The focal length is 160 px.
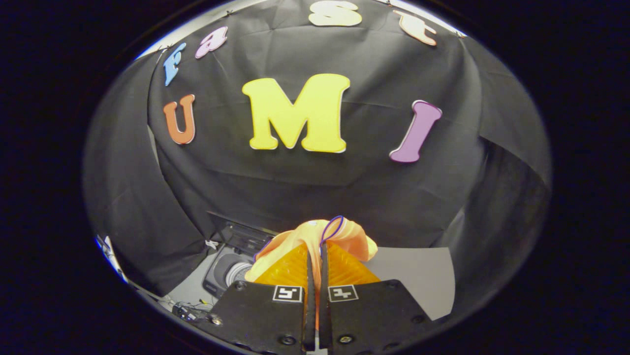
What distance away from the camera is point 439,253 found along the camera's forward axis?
0.29 m

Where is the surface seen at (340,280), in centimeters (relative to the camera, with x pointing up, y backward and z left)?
(-6.9, -7.5, -1.2)

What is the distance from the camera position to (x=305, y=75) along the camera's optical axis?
38.3cm

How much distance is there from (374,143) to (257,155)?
44.3cm

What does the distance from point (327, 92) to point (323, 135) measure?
0.16 metres

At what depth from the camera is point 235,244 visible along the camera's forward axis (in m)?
0.50

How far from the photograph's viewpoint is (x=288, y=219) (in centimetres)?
79.2

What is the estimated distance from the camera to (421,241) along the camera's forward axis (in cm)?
67.4

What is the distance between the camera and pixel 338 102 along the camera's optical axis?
43.0cm

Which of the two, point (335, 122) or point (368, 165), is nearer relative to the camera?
point (335, 122)

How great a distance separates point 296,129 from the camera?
0.50m

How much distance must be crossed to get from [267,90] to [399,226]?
0.86 metres

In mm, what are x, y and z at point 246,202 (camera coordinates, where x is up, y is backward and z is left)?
(-141, -781, 390)

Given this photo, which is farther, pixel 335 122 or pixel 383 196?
pixel 383 196

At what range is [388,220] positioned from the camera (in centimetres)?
68.0

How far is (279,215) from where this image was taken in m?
0.79

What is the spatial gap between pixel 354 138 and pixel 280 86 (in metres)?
0.32

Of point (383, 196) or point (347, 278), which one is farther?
point (383, 196)

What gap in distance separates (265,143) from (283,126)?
4.22 inches

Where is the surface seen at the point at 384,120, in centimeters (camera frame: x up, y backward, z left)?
(22.0, -45.0, -20.9)

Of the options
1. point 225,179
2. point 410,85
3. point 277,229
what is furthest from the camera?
point 277,229

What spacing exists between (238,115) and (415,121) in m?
0.63

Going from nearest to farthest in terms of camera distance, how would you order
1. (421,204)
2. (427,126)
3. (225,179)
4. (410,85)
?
1. (410,85)
2. (427,126)
3. (421,204)
4. (225,179)
